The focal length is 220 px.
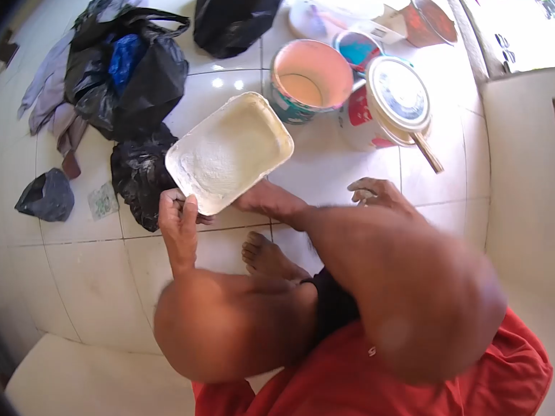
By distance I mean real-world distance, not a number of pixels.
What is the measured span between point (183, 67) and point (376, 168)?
57.2 cm

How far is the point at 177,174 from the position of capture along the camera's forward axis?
0.34 metres

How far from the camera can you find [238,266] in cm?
52.9

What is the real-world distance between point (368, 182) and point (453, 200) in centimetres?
56.7

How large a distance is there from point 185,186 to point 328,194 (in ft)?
1.20

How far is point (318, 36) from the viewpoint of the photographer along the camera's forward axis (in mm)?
447

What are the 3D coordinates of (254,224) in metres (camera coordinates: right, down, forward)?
(-0.055, 0.040, 0.526)

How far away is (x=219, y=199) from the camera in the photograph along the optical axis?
0.42 meters

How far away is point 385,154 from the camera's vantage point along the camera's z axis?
0.57m

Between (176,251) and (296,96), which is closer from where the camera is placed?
(176,251)

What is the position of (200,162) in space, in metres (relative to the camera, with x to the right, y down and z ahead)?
(-0.145, -0.086, 0.396)

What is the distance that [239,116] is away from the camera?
38.5 cm

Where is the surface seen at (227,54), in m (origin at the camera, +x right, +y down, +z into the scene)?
(-0.134, -0.389, 0.456)

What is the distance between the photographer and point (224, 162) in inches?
15.64

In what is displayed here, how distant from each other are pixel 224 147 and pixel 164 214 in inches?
6.53

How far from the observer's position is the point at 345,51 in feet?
1.58

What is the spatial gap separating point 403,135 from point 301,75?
0.30 meters

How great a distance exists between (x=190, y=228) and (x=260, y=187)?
0.19m

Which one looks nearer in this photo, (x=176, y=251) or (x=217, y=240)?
(x=176, y=251)

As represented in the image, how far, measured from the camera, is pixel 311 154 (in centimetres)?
55.8
